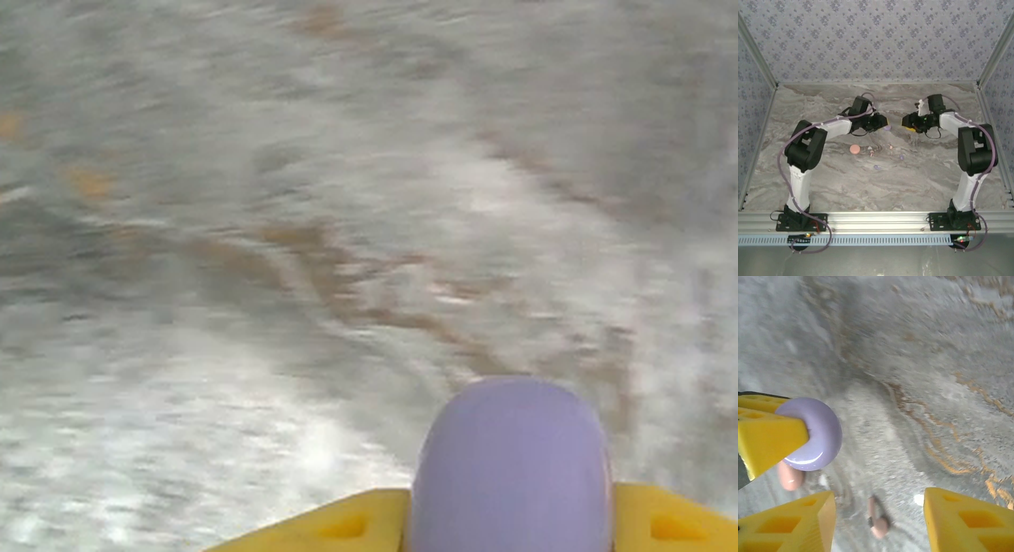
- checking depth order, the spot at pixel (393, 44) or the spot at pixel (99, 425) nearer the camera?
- the spot at pixel (99, 425)
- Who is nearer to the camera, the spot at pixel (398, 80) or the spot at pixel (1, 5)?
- the spot at pixel (1, 5)
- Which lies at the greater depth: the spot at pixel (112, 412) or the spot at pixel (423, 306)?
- the spot at pixel (423, 306)
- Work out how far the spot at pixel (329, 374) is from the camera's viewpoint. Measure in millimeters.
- 152 mm
